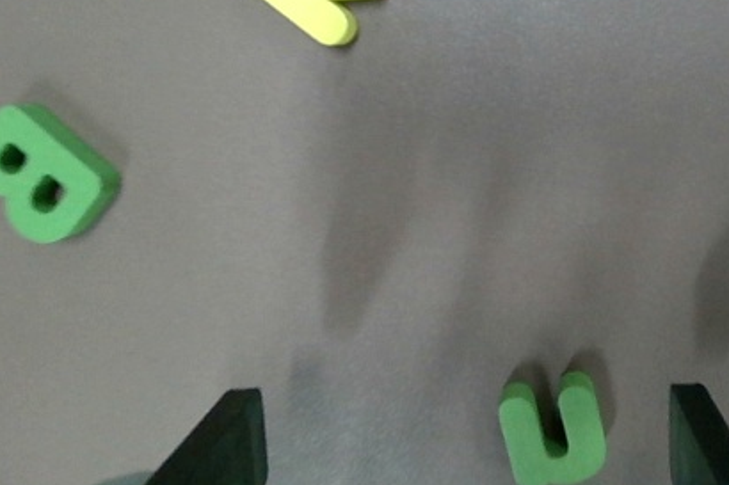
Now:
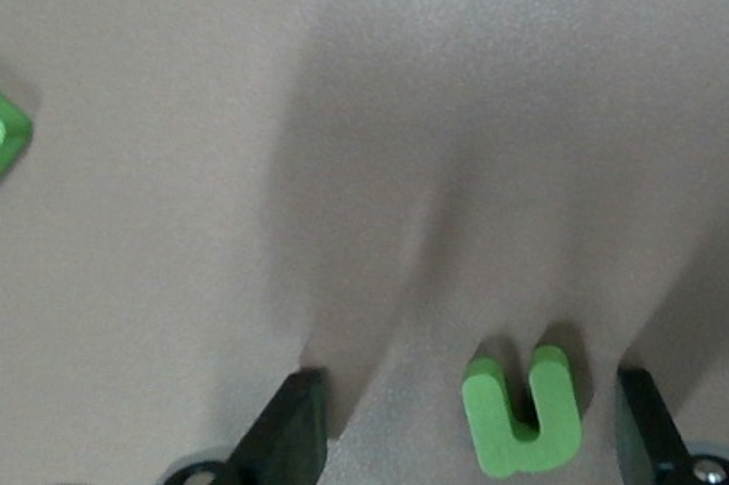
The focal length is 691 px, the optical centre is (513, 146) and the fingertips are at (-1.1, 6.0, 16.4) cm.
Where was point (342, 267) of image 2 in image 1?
[390, 299]
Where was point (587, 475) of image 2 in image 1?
out of view
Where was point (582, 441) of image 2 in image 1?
[607, 457]
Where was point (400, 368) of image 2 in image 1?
[443, 390]
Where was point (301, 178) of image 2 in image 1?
[353, 220]
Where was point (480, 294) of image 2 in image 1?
[514, 324]
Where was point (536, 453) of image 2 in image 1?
[565, 468]
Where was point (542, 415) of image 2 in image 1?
[570, 434]
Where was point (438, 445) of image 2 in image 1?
[477, 460]
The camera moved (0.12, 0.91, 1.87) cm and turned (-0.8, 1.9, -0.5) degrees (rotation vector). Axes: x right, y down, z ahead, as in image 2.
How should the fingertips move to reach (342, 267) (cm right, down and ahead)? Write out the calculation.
In image 1: (390, 299)
Lens distortion: small
Without the rotation = (390, 299) rotated by (0.8, -1.9, 0.5) degrees = (365, 289)
Shift in x = 365 - 342 = 23 px
Pixels from centre = 365 - 513 = -148 px
Depth = (focal length * move right - pixels from centre * move ahead) / shift = (691 * 0.12 - (-148) * 1.87) / 23 = (82.92 - (-276.76)) / 23 = 359.68 / 23 = 15.6 cm
Right of the camera = (x - centre x) * depth / focal length = (342 - 513) * 15.6 / 691 = -3.9 cm
Down from the camera = (y - centre y) * depth / focal length = (267 - 146) * 15.6 / 691 = 2.7 cm
From the fingertips = (right, down, depth) - fingertips = (-3.9, 2.7, 15.6) - (-1.1, 6.0, 16.4) = (-2.8, -3.3, -0.8) cm
Between the fingers? no
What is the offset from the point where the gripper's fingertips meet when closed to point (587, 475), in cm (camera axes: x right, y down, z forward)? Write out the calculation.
In image 1: out of view, so can't triangulate
Depth: about 15.2 cm
Right of the camera = (x - centre x) * depth / focal length = (587 - 513) * 15.2 / 691 = 1.6 cm
Down from the camera = (y - centre y) * depth / focal length = (475 - 146) * 15.2 / 691 = 7.2 cm
From the fingertips = (right, down, depth) - fingertips = (1.6, 7.2, 15.2) - (-1.1, 6.0, 16.4) = (2.7, 1.2, -1.2) cm
Between the fingers? maybe
